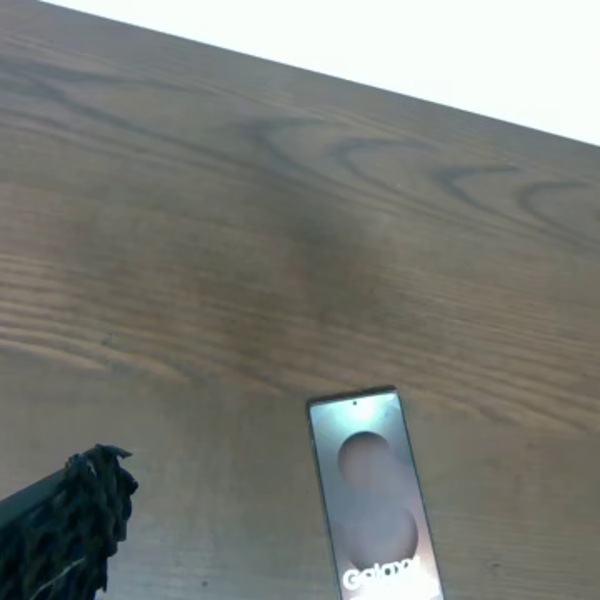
Q: How far are the gripper fingertips from the phone? Round it.
A: 0.34 m
